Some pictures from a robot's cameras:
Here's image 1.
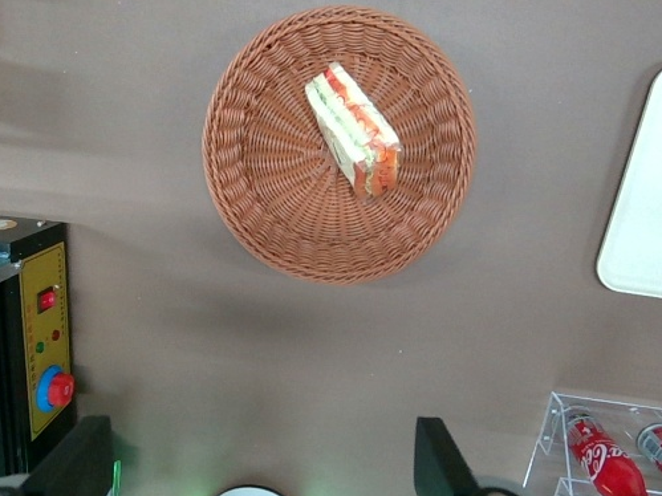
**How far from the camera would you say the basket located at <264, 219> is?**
0.61 m.

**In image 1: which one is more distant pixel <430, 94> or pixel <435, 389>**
Pixel <435, 389>.

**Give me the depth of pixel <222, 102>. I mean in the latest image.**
0.55 m.

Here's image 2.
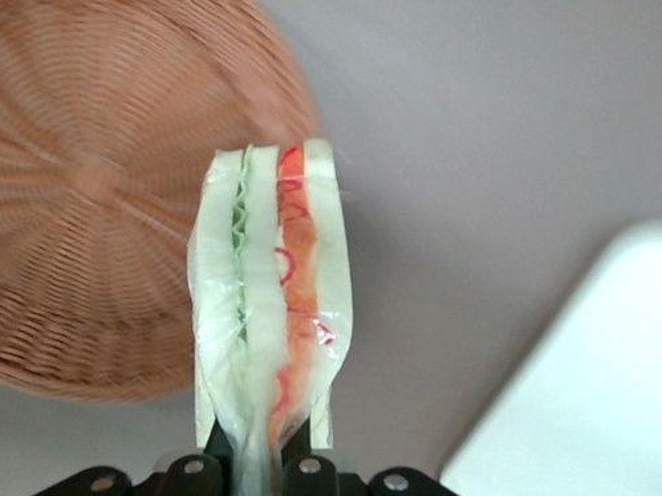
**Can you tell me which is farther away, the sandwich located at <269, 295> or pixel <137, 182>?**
Pixel <137, 182>.

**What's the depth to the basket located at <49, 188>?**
0.34 m.

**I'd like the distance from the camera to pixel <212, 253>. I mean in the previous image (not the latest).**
0.64 m.

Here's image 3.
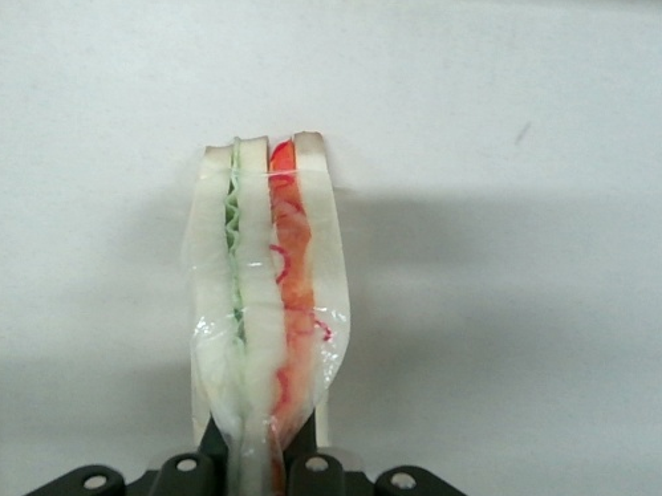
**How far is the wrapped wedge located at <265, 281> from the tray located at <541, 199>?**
0.14 m.

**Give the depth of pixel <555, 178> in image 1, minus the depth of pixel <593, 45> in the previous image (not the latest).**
0.28 m.

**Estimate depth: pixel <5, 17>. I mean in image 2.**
0.31 m.

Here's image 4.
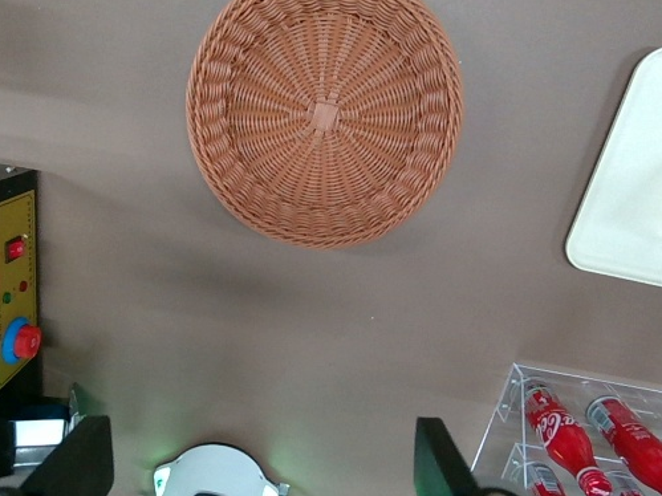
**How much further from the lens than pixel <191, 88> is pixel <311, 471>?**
0.21 m.

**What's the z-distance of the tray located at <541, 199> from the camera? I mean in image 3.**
0.22 m.

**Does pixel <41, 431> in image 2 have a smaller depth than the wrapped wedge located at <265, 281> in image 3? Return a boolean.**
False

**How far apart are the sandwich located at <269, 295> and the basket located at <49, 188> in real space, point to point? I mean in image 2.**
0.26 m.

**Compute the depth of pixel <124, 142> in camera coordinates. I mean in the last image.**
0.60 m.

